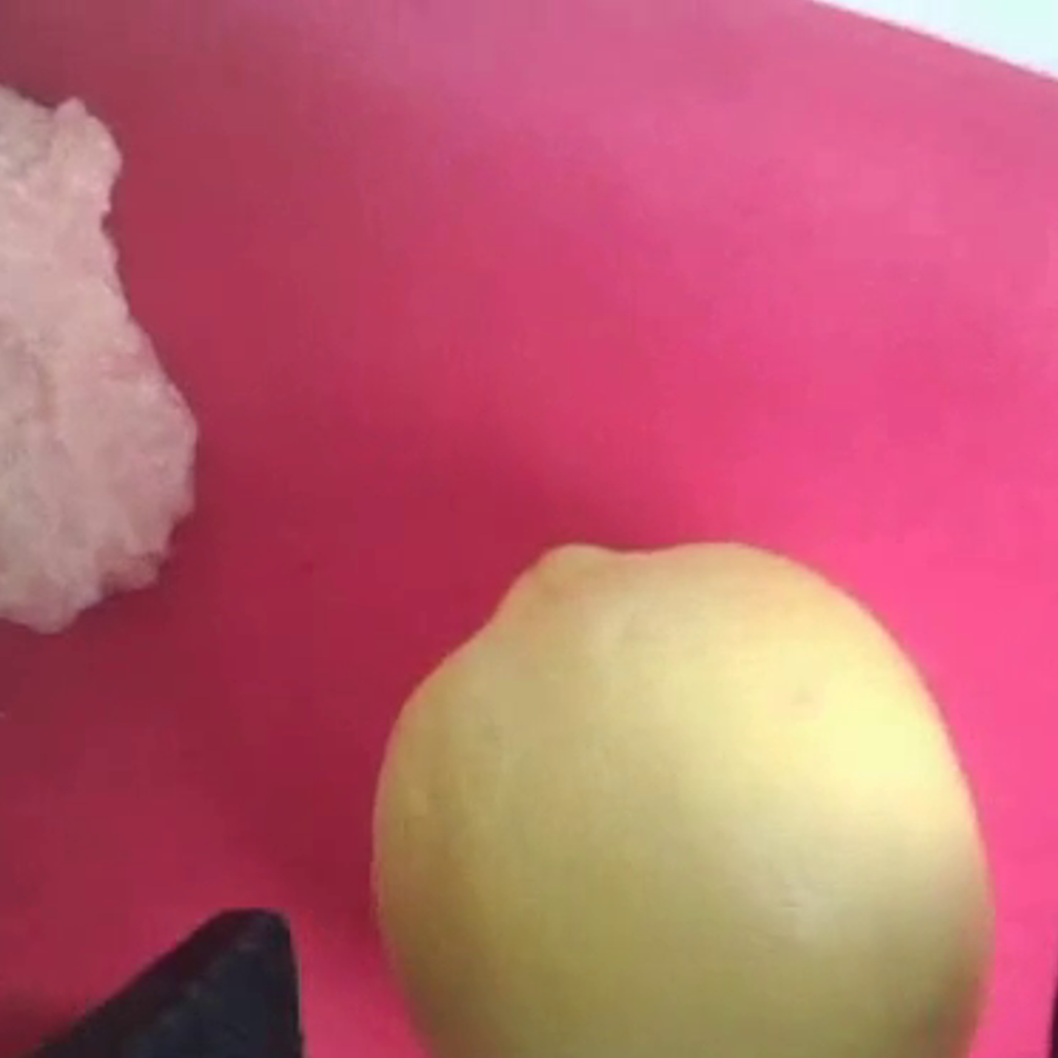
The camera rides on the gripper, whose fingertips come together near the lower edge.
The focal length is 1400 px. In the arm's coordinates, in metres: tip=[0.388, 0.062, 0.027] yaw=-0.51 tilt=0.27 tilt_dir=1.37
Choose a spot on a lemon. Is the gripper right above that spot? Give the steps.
Lemon: pixel (678, 851)
Spot straight below the gripper: (689, 1016)
Gap right in the picture ≈ -0.001 m
Gap up in the picture ≈ 0.018 m
Picture right, in the arm's axes = (cos(yaw), sin(yaw)) = (cos(-0.51), sin(-0.51)) = (0.873, -0.488)
Picture up, in the arm's axes = (-sin(yaw), cos(yaw)) = (0.488, 0.873)
Move = gap right * picture right + gap up * picture up = -0.001 * (0.873, -0.488) + 0.018 * (0.488, 0.873) = (0.008, 0.016) m
New position = tip + move = (0.388, 0.062) + (0.008, 0.016) = (0.396, 0.078) m
Length of the move = sqrt(0.008^2 + 0.016^2) = 0.018 m
Lined up (within 0.02 m)? 0.018 < 0.02, so yes
